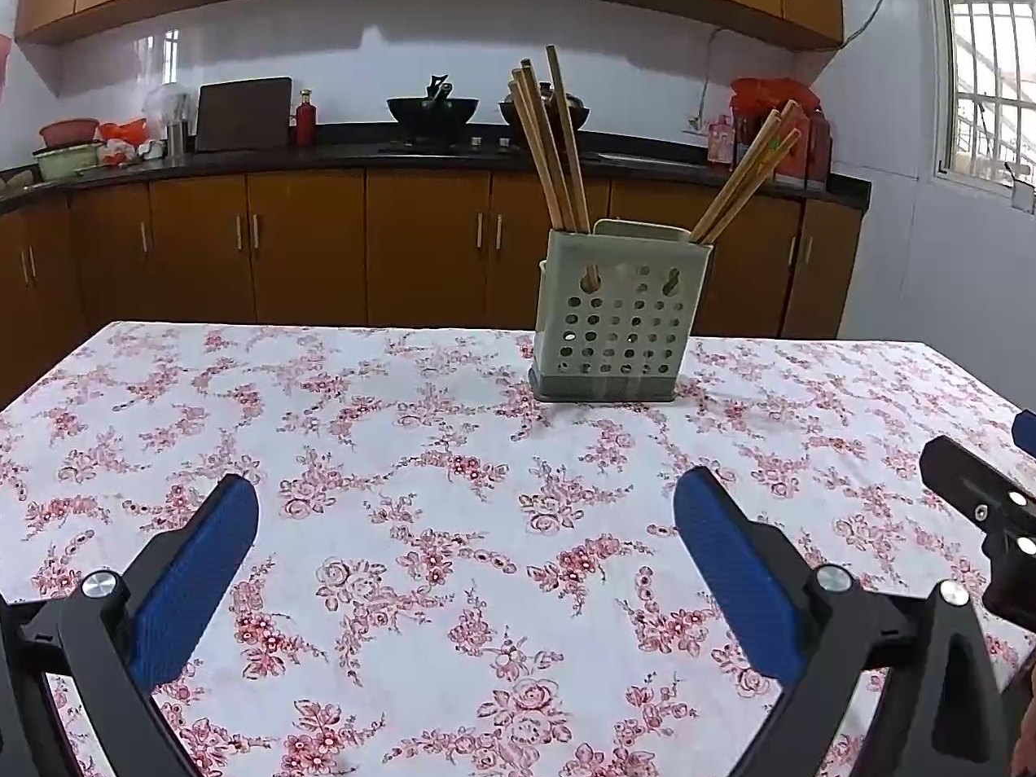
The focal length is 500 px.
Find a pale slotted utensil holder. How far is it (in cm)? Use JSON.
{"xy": [615, 340], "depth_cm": 38.9}
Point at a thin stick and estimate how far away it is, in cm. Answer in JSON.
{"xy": [560, 105], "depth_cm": 30.6}
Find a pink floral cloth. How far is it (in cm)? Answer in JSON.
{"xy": [466, 634], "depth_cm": 20.1}
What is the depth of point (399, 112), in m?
1.555
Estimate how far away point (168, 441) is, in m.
0.315
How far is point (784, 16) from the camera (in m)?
1.402
